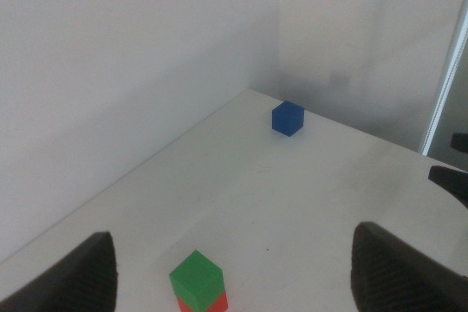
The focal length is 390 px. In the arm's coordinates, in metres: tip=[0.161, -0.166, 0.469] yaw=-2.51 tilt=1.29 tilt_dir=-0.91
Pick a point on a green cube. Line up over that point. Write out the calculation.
Green cube: at (198, 279)
Where the gripper would land: below the picture
Gap right in the picture ~ -0.076 m
Gap up in the picture ~ 0.223 m
Picture right, in the arm's axes = (cos(yaw), sin(yaw)) = (cos(-2.51), sin(-2.51)) = (-0.807, -0.590)
Picture up, in the arm's axes = (-sin(yaw), cos(yaw)) = (0.590, -0.807)
Move = gap right * picture right + gap up * picture up = -0.076 * (-0.807, -0.590) + 0.223 * (0.590, -0.807) = (0.193, -0.135) m
Target = tip + move = (0.161, -0.166) + (0.193, -0.135) = (0.354, -0.301) m
Distance to move = sqrt(0.193**2 + (-0.135)**2) = 0.236 m
Lined up already (within 0.02 m)? 0.236 >= 0.02, so no
